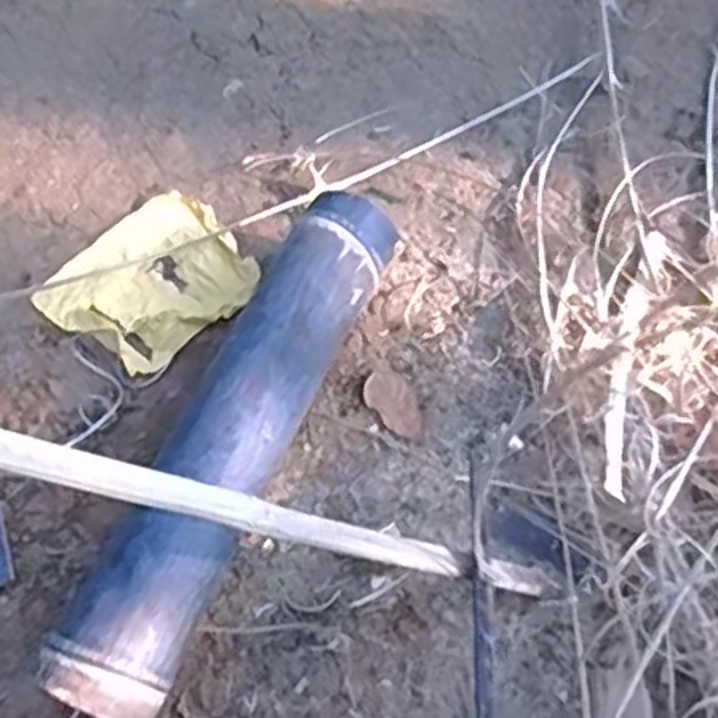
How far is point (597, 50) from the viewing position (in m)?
1.032

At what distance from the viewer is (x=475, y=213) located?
92.7 cm

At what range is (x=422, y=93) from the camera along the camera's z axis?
1.007 m

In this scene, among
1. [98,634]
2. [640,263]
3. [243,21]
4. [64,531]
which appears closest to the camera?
[98,634]

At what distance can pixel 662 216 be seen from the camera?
0.913m

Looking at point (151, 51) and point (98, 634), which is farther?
point (151, 51)

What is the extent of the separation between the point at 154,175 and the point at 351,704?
570 millimetres

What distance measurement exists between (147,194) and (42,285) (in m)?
0.147

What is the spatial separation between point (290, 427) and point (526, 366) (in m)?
0.235

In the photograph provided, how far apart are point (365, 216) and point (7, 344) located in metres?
0.375

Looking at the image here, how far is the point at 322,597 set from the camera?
2.413ft

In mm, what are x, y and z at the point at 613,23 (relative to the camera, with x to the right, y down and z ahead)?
(308, -406, 1065)

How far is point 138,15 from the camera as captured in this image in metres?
1.101

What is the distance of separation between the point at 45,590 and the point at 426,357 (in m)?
0.386

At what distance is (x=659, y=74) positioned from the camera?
102.3cm

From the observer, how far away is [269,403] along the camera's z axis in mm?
727

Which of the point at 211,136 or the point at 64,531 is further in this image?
the point at 211,136

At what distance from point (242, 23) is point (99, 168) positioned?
272 mm

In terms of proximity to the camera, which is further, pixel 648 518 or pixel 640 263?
pixel 640 263

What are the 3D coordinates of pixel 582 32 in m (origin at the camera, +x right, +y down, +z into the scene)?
(0.268, -0.390, 1.053)

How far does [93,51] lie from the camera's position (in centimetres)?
108.3

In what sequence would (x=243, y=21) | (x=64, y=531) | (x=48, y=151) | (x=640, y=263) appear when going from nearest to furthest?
(x=64, y=531) → (x=640, y=263) → (x=48, y=151) → (x=243, y=21)

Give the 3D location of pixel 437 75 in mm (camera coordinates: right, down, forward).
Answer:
(91, -328, 1021)
